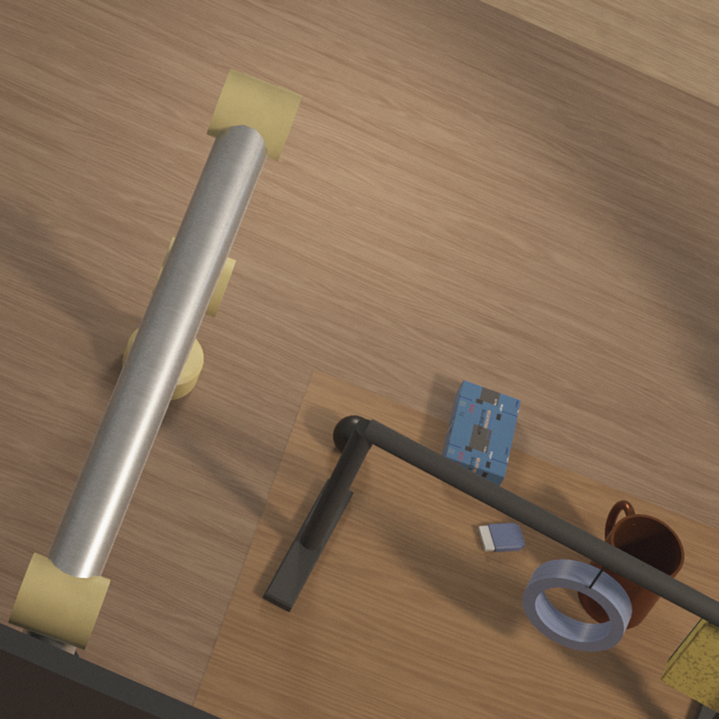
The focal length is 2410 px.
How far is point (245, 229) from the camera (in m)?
2.619
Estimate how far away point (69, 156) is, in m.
2.609
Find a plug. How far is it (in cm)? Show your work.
Location: (501, 537)
Opposite edges: (480, 538), (522, 536)
Size in pixels = sqrt((522 - 480)**2 + (538 - 536)**2) = 42 px
Physical size ~ 4.4 cm
Depth = focal length * physical size / size in pixels = 2410 * 4.4 / 42 = 252.5 cm
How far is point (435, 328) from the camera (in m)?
2.611
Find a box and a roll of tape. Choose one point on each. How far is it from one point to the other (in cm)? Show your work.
Box: at (482, 431), depth ~ 250.9 cm
Roll of tape: at (569, 626), depth ~ 234.3 cm
Offset in the image plane ~ 20.0 cm
Depth offset = 250.9 - 234.3 = 16.6 cm
Distance = sqrt(offset in the image plane**2 + depth offset**2) = sqrt(20.0**2 + 16.6**2) = 26.0 cm
